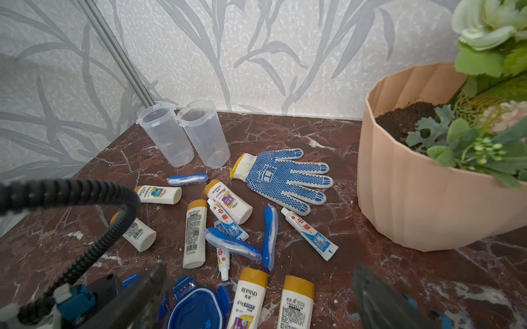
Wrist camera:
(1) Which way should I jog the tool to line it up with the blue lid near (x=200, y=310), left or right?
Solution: Left, no doubt.
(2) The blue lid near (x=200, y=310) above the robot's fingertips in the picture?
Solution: No.
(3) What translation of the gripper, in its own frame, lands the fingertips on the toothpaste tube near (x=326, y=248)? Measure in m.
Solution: You'd move 0.109m right, 0.154m down and 0.147m forward.
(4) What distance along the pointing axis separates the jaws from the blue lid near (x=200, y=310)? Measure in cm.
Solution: 9.5cm.
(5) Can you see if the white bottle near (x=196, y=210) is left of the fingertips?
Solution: Yes
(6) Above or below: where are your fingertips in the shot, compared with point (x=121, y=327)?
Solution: The fingertips appear above point (x=121, y=327) in the shot.
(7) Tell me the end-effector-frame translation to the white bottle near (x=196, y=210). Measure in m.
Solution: Move the gripper 0.124m left, 0.151m down and 0.229m forward.
